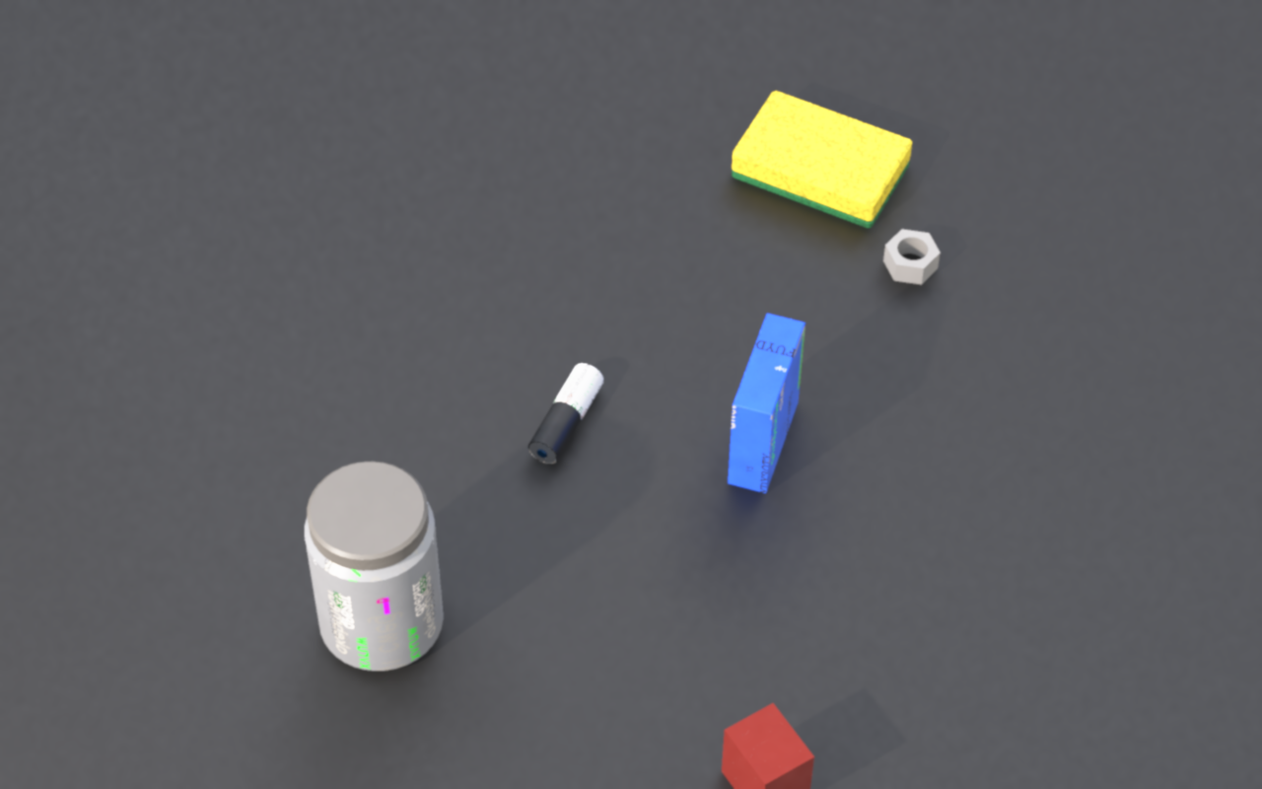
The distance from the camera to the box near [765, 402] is 159 cm.
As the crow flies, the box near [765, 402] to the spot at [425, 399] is 24 cm.
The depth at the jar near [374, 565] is 148 cm.
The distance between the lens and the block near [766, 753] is 148 cm.
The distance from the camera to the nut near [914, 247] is 177 cm.
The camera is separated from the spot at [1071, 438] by 168 cm.
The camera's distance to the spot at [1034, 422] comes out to 169 cm.
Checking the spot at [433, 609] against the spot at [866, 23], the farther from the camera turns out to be the spot at [866, 23].
